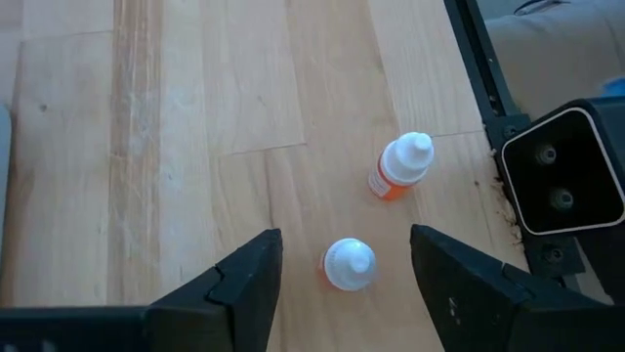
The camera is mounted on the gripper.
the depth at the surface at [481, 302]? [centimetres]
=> 6.8 centimetres
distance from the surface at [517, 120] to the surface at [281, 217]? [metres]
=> 0.131 metres
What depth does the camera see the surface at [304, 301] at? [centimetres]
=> 13.5 centimetres
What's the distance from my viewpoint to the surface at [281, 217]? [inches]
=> 5.7 inches
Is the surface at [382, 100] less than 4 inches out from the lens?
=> no
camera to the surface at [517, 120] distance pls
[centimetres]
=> 16.3 centimetres
